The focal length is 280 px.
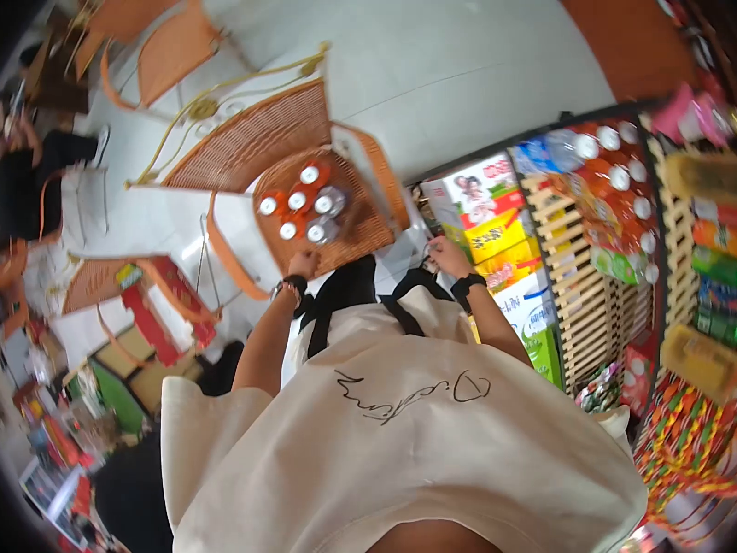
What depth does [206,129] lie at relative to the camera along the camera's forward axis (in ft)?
1.36

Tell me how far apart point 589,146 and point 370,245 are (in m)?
0.72

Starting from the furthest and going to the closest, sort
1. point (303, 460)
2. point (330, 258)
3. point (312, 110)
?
point (330, 258), point (312, 110), point (303, 460)

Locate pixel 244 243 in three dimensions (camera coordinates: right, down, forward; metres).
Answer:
(-0.656, -0.172, 1.380)

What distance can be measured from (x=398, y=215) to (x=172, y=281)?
876 mm

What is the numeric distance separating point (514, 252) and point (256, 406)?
725 mm

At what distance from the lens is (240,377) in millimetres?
347

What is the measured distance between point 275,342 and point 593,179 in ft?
2.21

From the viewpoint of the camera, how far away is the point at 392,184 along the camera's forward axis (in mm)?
707

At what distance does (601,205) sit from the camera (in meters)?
0.46

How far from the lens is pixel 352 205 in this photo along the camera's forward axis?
2.961 ft

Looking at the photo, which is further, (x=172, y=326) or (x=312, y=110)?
(x=172, y=326)

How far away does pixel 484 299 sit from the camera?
0.48 meters

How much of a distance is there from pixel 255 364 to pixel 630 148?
87.9 cm

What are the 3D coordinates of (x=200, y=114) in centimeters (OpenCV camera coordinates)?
(-29.5, -27.6, 36.5)

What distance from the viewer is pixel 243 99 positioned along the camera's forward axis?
0.40 m

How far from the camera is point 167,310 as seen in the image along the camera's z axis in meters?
1.03

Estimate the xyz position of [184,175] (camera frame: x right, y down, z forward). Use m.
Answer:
(-0.415, -0.221, 0.503)

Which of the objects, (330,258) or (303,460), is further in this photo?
(330,258)

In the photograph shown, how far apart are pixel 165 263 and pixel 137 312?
11.97 inches

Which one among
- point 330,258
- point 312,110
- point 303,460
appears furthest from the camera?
point 330,258

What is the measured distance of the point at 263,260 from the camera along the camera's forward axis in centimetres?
140.1
